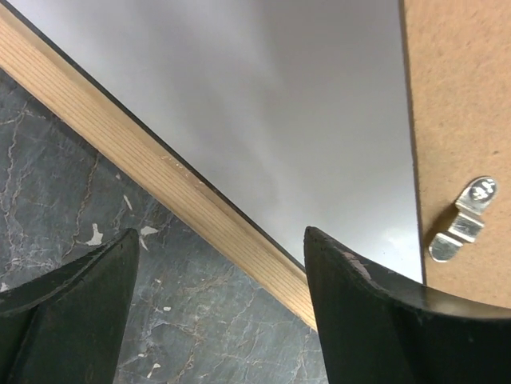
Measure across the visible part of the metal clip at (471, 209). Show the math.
True size ≈ 2.4 cm
Endpoints: (440, 262), (491, 177)
Size in the image = sqrt((491 - 440)^2 + (262 - 177)^2) = 99 px
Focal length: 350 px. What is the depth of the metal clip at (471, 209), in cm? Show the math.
Distance from the camera = focal length * true size / size in the image = 350 * 2.4 / 99 = 8.5 cm
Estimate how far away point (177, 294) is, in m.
0.179
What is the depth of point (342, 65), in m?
0.189
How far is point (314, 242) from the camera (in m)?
0.132
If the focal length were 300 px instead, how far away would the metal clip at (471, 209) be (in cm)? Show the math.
Distance from the camera = focal length * true size / size in the image = 300 * 2.4 / 99 = 7.3 cm
